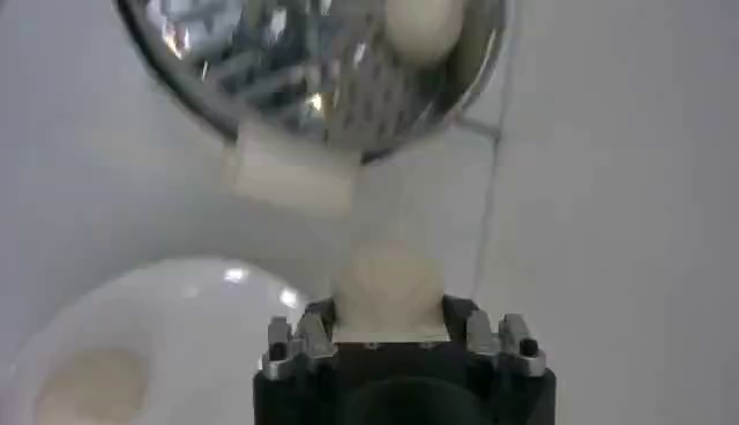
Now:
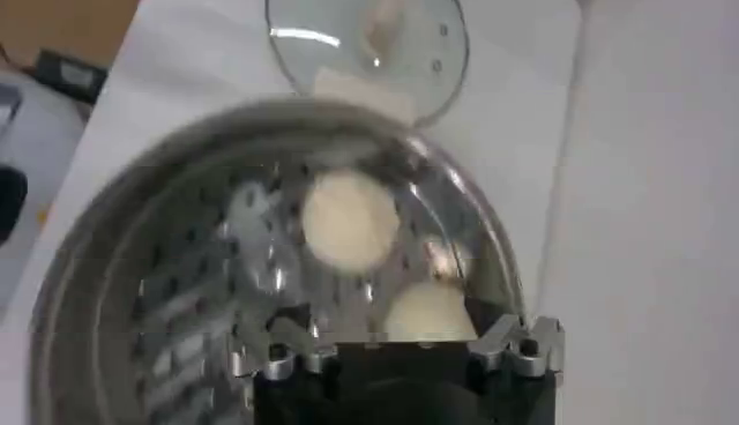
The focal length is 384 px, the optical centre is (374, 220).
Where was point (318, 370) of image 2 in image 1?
on the gripper
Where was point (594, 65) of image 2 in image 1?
out of view
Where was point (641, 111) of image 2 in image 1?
out of view
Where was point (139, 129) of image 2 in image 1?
out of view
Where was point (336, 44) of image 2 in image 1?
out of view
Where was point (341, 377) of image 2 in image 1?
on the gripper
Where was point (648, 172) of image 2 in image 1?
out of view
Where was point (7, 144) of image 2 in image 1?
out of view
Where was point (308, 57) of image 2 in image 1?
out of view
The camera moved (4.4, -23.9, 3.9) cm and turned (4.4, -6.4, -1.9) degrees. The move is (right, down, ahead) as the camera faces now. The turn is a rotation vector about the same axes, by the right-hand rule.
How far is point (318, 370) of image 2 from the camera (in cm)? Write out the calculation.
Match in image 1: it moves with the camera, so can't triangulate
Depth by eye ≈ 12.1 cm
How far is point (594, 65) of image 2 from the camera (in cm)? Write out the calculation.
Match in image 1: out of view, so can't triangulate
Depth by eye ≈ 59.2 cm
